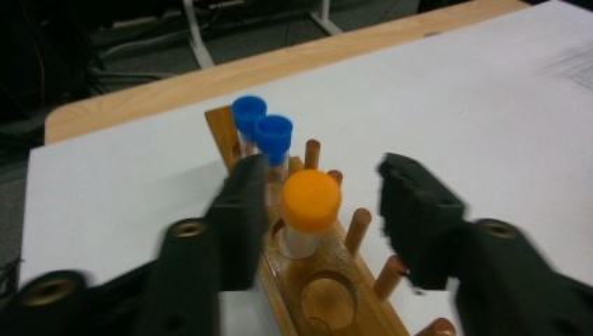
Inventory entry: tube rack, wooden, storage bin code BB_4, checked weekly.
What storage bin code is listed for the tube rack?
The tube rack's storage bin code is BB_4.
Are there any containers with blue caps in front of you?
Yes, two.
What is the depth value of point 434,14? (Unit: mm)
around 536 millimetres
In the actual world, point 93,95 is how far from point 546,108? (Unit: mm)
around 1604 millimetres
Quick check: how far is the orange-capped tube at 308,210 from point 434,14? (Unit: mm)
around 572 millimetres
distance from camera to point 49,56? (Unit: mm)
around 1110 millimetres
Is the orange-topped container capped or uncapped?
Capped.
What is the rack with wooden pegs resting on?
A white-topped table.
